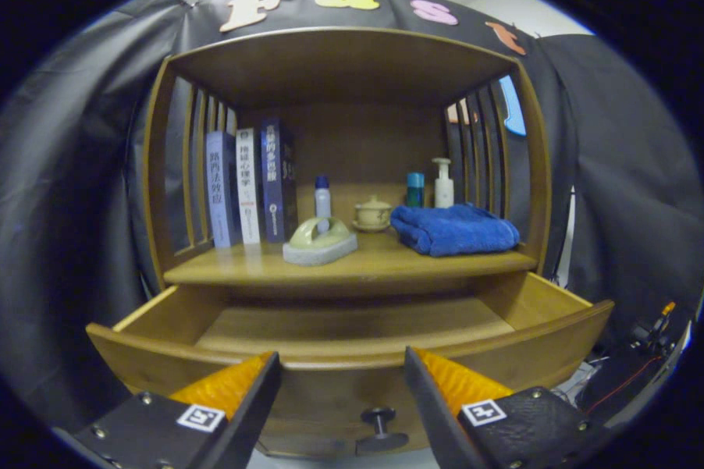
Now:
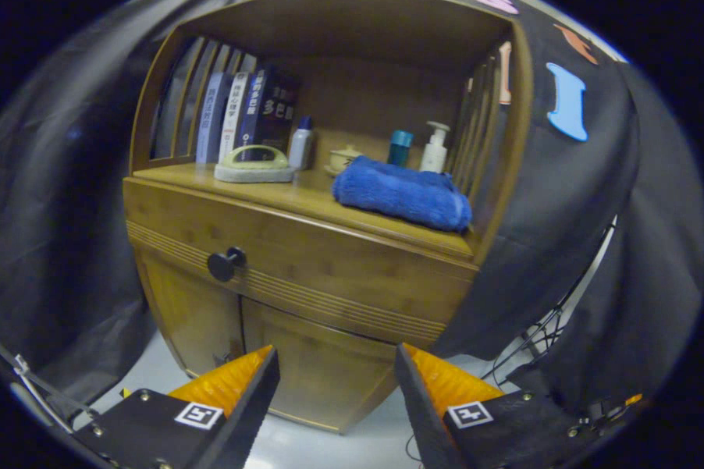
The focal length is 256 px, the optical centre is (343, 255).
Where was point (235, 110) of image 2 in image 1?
[249, 177]
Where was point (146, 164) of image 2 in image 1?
[173, 260]
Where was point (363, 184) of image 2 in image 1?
[452, 234]
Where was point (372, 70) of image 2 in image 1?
[359, 116]
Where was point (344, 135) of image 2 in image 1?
[353, 186]
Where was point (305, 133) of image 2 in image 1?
[325, 192]
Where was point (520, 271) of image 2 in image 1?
hidden
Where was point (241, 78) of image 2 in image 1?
[245, 137]
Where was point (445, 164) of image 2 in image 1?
[455, 194]
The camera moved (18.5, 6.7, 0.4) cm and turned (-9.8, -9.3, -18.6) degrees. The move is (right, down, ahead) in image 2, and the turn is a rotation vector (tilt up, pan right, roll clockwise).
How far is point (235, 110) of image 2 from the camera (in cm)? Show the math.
Same point in image 1: (249, 177)
Lens distortion: too large to triangulate
Depth by eye ≈ 40.3 cm
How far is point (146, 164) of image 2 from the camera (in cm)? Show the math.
Same point in image 1: (173, 260)
Lens distortion: too large to triangulate
Depth by eye ≈ 33.2 cm
